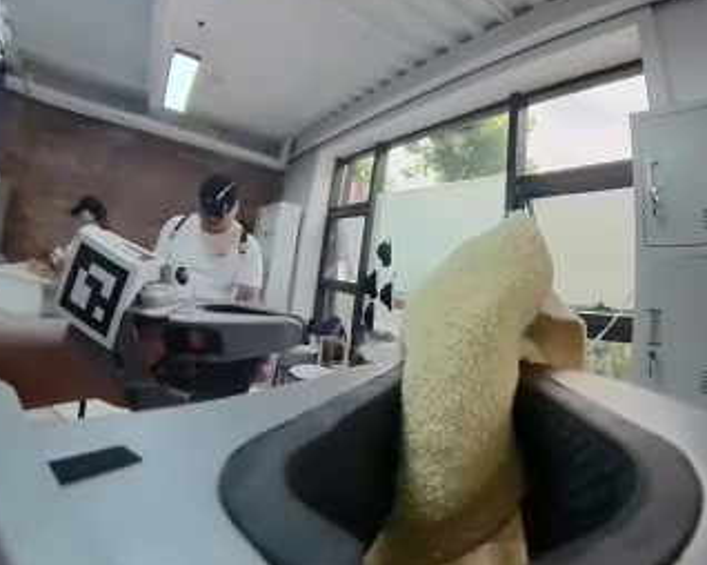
Measured from the camera, the spot at pixel (316, 187) is 4.15 meters away.
Along the camera's viewing axis, the spot at pixel (267, 345) is 0.30 meters out.
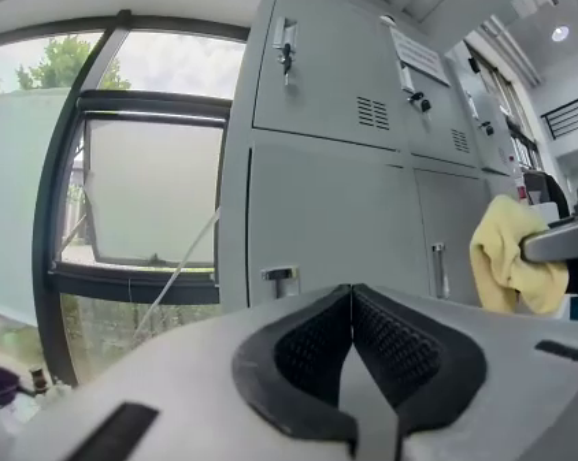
Measured from the camera, the spot at pixel (239, 28) is 1.02 meters away.
Along the camera's viewing axis, the spot at pixel (393, 218) is 0.30 meters out.
